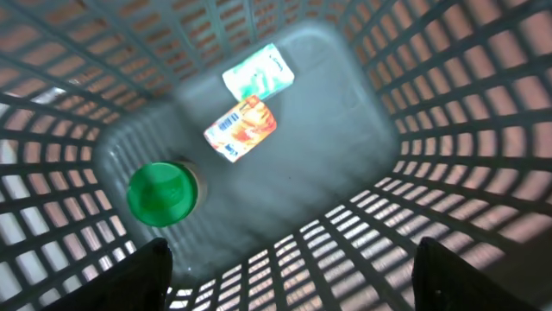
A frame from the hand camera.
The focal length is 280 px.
From the viewpoint of this photo, the green-and-white packet at x=258, y=72 is 33.8 centimeters away.
The green-lidded jar at x=162, y=193 is roughly 6.8 centimeters across.
From the viewpoint of this photo, the orange packet at x=240, y=128 is 31.6 centimeters away.
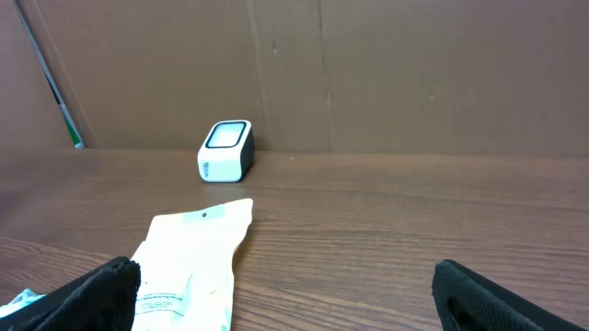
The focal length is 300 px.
From the viewpoint of this photo, the scanner at x=225, y=151 is 56.4 centimeters away.
The scanner at x=225, y=151 is roughly 11.0 centimeters across.
From the viewpoint of this photo, the pouch at x=189, y=267 is 33.9 centimeters away.
